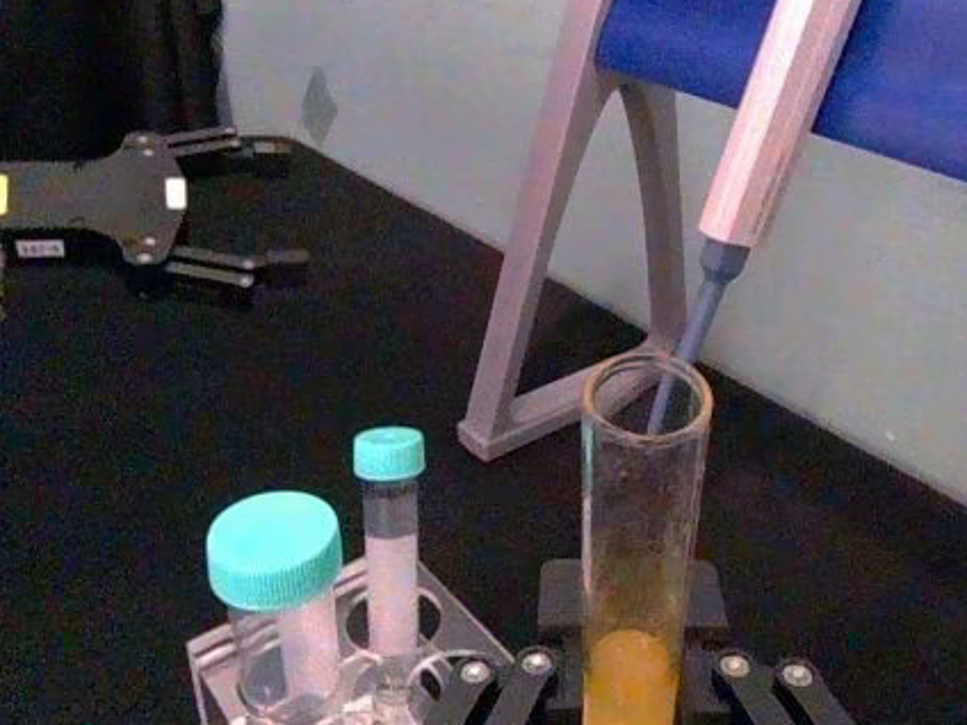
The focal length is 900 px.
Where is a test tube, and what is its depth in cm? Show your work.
Position in the image: (642, 475)
Edges: (582, 560), (689, 560)
Span in the image = 689 − 582 = 107 px
Physical span ≈ 1.5 cm
Depth = focal length × physical span ÷ span in the image = 900 × 1.5 ÷ 107 = 12.6 cm
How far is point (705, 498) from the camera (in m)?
0.457
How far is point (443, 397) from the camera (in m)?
0.521
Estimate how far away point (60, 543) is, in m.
0.401
